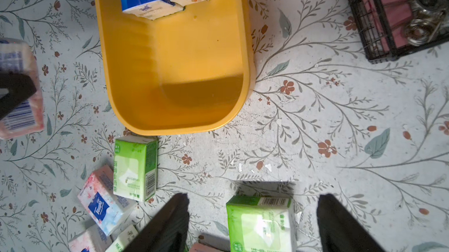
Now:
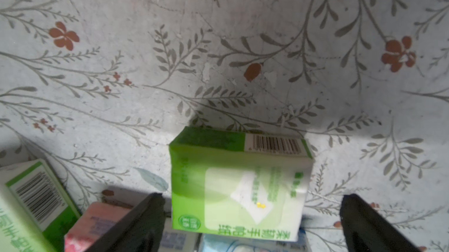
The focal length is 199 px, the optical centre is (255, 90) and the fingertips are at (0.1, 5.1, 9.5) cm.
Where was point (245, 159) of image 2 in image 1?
[258, 209]
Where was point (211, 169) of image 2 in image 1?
[243, 214]
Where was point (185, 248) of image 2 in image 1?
out of view
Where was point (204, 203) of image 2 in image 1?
[242, 234]
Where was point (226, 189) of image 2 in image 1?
[251, 225]
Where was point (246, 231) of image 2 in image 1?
out of view
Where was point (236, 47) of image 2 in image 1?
[250, 155]
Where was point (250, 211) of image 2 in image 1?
[264, 239]
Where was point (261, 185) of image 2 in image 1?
[266, 222]
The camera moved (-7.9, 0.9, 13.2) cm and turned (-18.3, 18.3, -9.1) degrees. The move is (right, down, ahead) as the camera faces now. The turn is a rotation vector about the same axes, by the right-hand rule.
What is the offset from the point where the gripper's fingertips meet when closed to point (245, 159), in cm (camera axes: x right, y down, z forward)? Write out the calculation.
Match in image 1: (258, 209)
Lens distortion: small
Without the rotation = (258, 209) rotated by (18.3, -18.3, 9.1) degrees = (183, 133)
Disparity in x = 183 - 245 = -62 px
Pixels from centre = 183 - 255 = -72 px
Depth = (focal length × move right - pixels from centre × move ahead) / disparity = (199 × (-7.9) - (-72) × 13.2) / (-62) = (-1572.1 - (-950.4)) / (-62) = -621.7 / (-62) = 10.0 cm
Right of the camera ≈ -0.5 cm
Down from the camera ≈ 3.2 cm
Offset = (right, down, depth) - fingertips = (-0.5, 3.2, 10.0) - (0.1, 5.1, 9.5) = (-0.6, -1.9, 0.5) cm
Is that point where the fingertips would close? maybe
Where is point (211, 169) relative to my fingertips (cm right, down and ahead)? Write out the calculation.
Match in image 1: (243, 214)
Lens distortion: small
Without the rotation = (243, 214) rotated by (18.3, -18.3, 9.1) degrees = (167, 136)
Disparity in x = 167 - 211 = -44 px
Pixels from centre = 167 - 255 = -88 px
Depth = (focal length × move right - pixels from centre × move ahead) / disparity = (199 × (-7.9) - (-88) × 13.2) / (-44) = (-1572.1 - (-1161.6)) / (-44) = -410.5 / (-44) = 9.3 cm
Right of the camera ≈ -2.0 cm
Down from the camera ≈ 3.4 cm
Offset = (right, down, depth) - fingertips = (-2.0, 3.4, 9.3) - (0.1, 5.1, 9.5) = (-2.1, -1.7, -0.2) cm
Is that point where the fingertips would close? maybe
